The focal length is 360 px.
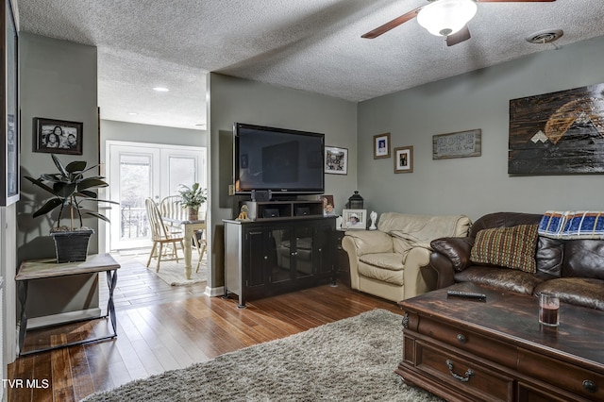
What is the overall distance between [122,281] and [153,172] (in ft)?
9.46

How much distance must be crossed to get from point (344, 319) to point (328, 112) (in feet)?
9.46

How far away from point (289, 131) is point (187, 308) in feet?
7.25

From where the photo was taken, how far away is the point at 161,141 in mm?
6953

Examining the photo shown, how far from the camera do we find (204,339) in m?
2.75

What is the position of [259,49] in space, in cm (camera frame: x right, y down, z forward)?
(-39, -138, 326)

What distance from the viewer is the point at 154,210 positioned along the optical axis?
514 cm

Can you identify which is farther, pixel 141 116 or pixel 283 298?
pixel 141 116

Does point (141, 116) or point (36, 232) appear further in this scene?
point (141, 116)

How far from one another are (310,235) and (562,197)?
246 cm

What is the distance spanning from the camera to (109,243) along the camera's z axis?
647cm

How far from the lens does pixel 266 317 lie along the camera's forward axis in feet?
10.6

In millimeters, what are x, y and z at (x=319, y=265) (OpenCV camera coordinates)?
(206, 764, 4215)

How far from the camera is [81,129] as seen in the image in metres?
3.18

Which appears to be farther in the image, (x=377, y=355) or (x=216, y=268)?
(x=216, y=268)

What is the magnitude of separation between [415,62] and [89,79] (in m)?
3.09

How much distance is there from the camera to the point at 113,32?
290 centimetres

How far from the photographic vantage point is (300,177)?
4.31 metres

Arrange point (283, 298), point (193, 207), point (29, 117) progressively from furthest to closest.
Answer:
point (193, 207)
point (283, 298)
point (29, 117)

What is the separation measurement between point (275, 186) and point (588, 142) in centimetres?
296

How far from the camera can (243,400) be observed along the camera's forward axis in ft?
6.23

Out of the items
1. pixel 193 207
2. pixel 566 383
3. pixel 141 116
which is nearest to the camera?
pixel 566 383

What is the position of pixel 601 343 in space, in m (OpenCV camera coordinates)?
(1.26, 0.60, 1.50)
